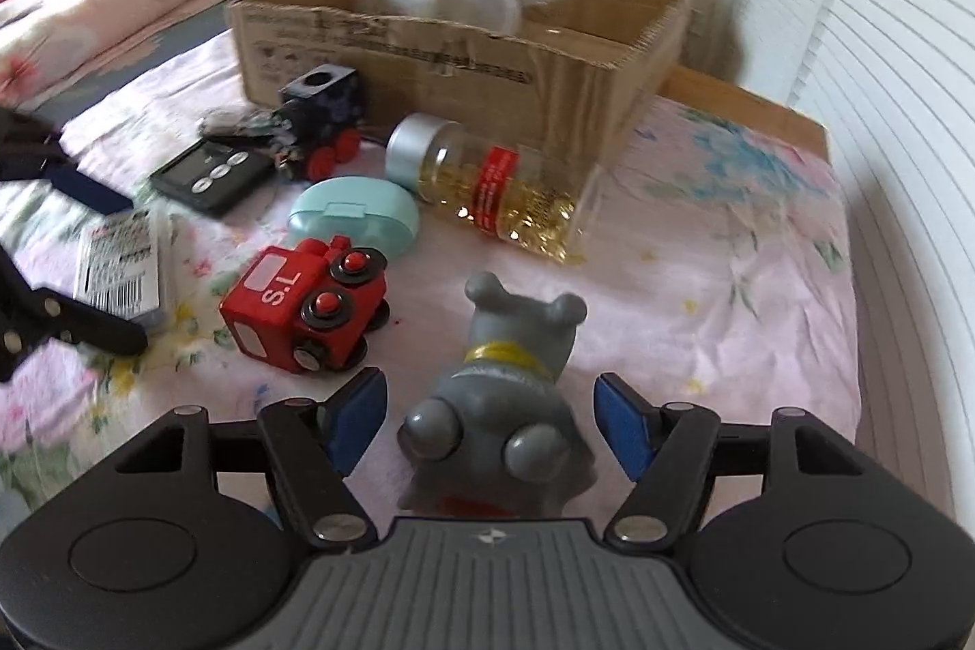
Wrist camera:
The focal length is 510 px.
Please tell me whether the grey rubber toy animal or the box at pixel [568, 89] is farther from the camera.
The box is further away.
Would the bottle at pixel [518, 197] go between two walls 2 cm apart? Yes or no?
No
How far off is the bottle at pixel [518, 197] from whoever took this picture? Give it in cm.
Roughly 21.3 cm from the viewpoint.
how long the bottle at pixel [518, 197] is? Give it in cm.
I make the bottle at pixel [518, 197] about 9.8 cm.
